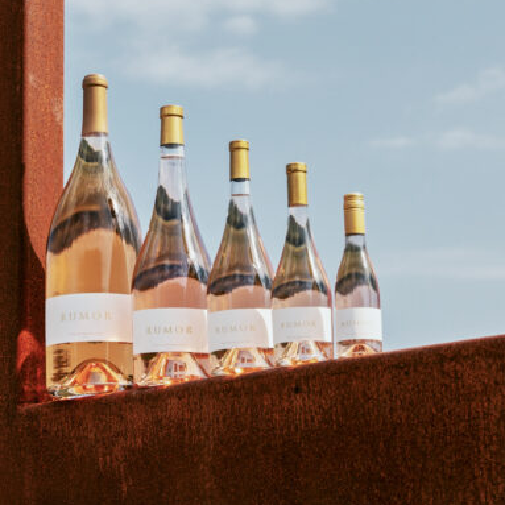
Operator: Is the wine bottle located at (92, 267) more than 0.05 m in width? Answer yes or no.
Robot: yes
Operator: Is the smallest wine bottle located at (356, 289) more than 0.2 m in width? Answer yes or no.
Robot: no
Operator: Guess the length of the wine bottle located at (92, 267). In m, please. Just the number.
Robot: 0.49
